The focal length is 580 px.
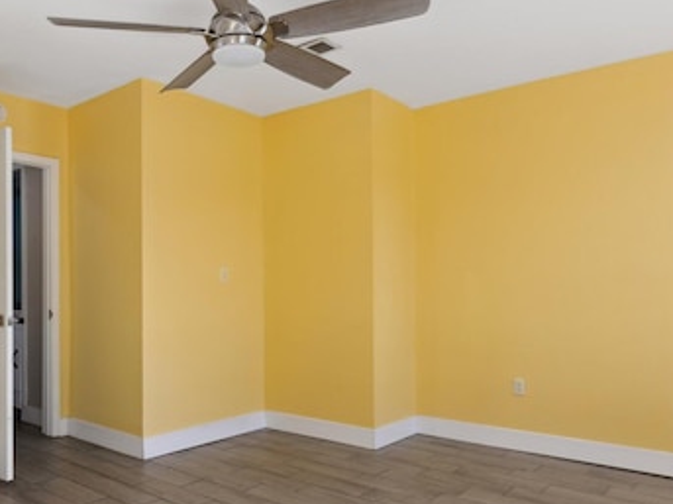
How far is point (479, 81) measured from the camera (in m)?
4.52

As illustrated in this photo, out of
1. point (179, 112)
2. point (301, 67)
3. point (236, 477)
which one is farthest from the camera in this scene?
point (179, 112)

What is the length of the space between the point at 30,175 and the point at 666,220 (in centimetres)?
477

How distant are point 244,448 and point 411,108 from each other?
304 centimetres

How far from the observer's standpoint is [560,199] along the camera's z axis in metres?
4.47

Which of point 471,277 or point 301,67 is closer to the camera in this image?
point 301,67

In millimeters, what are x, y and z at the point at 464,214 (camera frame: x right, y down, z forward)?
(953, -278, 4839)

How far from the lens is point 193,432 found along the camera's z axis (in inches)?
167

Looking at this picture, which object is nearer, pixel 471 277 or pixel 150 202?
pixel 150 202

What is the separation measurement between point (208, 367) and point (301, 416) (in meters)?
0.89

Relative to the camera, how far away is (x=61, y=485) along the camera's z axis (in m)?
3.22

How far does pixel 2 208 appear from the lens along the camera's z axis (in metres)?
3.25

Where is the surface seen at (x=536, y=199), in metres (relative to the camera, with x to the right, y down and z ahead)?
(1.39, -0.37, 4.55)

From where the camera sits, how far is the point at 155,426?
13.0 feet

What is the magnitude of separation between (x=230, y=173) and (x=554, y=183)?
2.41 m

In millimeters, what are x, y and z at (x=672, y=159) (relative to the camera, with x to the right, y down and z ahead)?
(2048, -560, 4133)

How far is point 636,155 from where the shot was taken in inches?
167

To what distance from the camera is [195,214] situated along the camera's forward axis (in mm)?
4436

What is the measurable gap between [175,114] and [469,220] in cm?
241

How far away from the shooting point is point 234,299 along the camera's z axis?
4.78 m

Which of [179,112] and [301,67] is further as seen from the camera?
[179,112]

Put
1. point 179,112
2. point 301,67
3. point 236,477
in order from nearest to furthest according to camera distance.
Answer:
point 301,67 → point 236,477 → point 179,112

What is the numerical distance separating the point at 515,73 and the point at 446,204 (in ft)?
3.48
